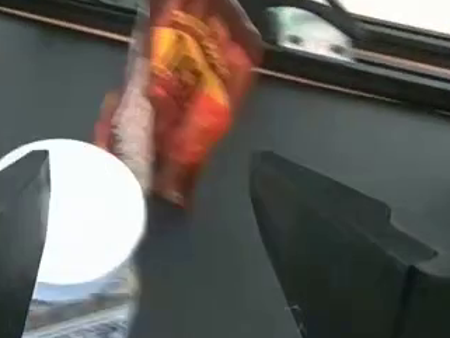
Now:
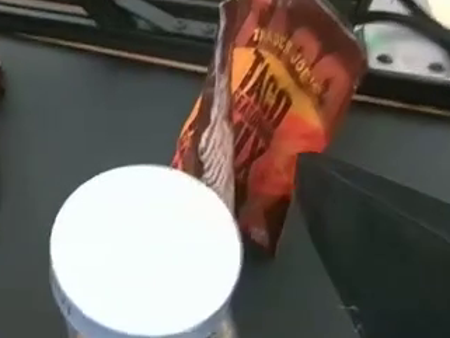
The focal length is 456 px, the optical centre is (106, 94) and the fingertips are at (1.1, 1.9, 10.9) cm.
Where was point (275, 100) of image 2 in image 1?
[189, 78]
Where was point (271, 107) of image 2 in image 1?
[186, 84]
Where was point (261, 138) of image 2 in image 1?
[177, 111]
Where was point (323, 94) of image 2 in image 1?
[228, 77]
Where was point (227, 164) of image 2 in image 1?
[146, 136]
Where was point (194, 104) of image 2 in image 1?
[121, 77]
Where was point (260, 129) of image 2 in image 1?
[176, 104]
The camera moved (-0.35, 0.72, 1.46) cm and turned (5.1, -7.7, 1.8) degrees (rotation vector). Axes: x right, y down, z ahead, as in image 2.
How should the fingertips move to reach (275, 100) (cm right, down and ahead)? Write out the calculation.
Same point in image 1: (189, 78)
Lens distortion: small, but the shift is too small to rely on once the turn is undone
Estimated depth ≈ 18.3 cm
Right of the camera = (x − centre x) × depth ÷ focal length = (275 − 106) × 18.3 ÷ 456 = 6.8 cm
Down from the camera = (y − centre y) × depth ÷ focal length = (100 − 94) × 18.3 ÷ 456 = 0.2 cm
Offset = (right, down, depth) − fingertips = (6.8, 0.2, 18.3) − (1.1, 1.9, 10.9) = (5.7, -1.7, 7.4) cm
Between the fingers? no
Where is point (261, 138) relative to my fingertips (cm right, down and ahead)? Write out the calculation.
Same point in image 1: (177, 111)
Lens distortion: small, but the shift is too small to rely on once the turn is undone
Estimated depth ≈ 19.2 cm
Right of the camera = (x − centre x) × depth ÷ focal length = (261 − 106) × 19.2 ÷ 456 = 6.5 cm
Down from the camera = (y − centre y) × depth ÷ focal length = (138 − 94) × 19.2 ÷ 456 = 1.9 cm
Offset = (right, down, depth) − fingertips = (6.5, 1.9, 19.2) − (1.1, 1.9, 10.9) = (5.4, 0.0, 8.3) cm
Between the fingers? no
